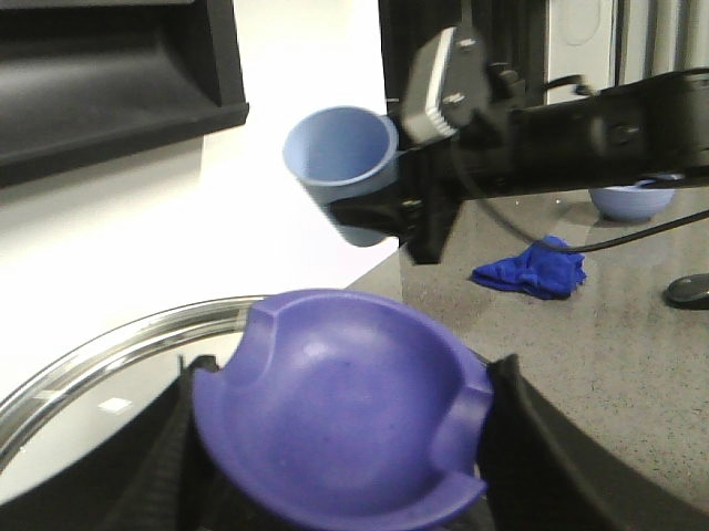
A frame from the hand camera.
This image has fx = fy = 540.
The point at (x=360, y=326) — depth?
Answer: Approx. 129 mm
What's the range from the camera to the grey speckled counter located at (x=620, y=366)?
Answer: Approx. 625 mm
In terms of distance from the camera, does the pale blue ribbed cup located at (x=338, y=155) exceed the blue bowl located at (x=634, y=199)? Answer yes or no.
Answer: No
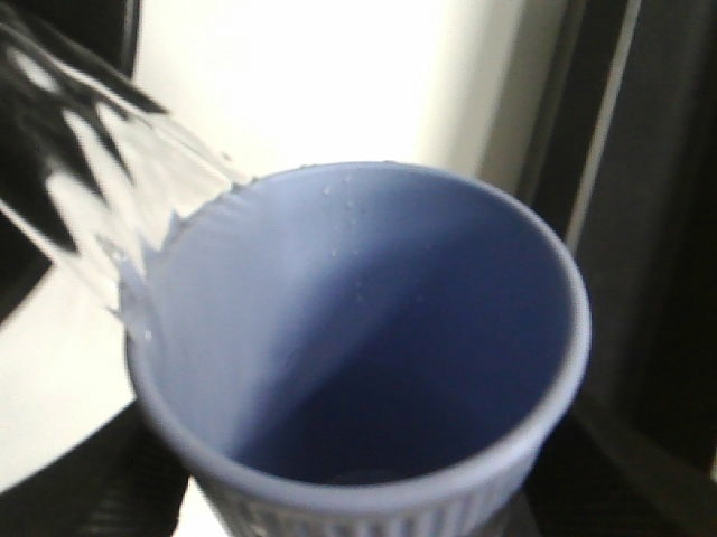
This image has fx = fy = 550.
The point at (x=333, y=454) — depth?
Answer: Approx. 167 mm
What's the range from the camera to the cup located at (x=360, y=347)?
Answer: Approx. 157 mm
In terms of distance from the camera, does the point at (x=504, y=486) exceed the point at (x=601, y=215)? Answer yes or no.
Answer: No
